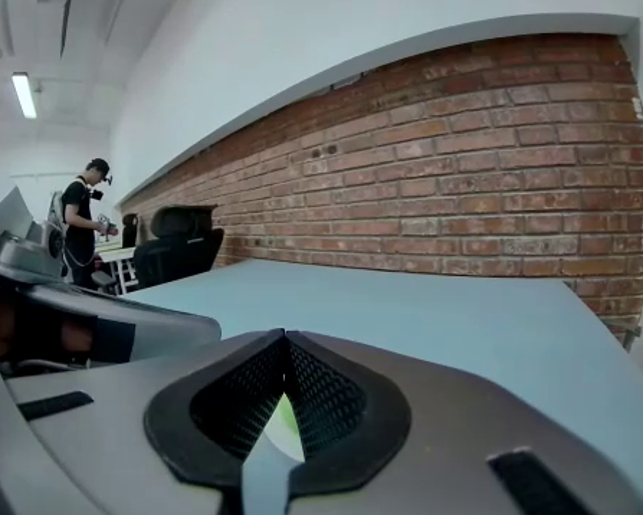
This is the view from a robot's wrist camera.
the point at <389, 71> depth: 21.1 inches
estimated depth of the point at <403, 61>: 19.9 inches
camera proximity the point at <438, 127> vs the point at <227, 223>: the point at <438, 127>
